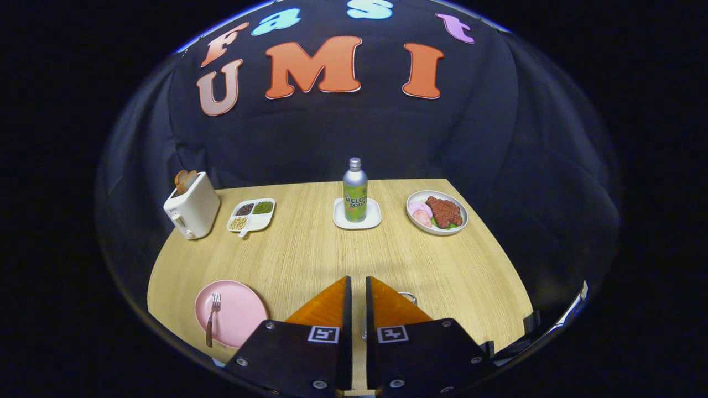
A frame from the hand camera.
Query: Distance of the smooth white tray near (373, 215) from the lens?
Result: Its depth is about 0.535 meters.
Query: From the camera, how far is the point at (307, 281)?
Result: Around 0.362 meters.
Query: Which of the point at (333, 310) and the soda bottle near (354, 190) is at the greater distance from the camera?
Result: The soda bottle near (354, 190) lies farther out.
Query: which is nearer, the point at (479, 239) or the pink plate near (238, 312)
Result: The pink plate near (238, 312).
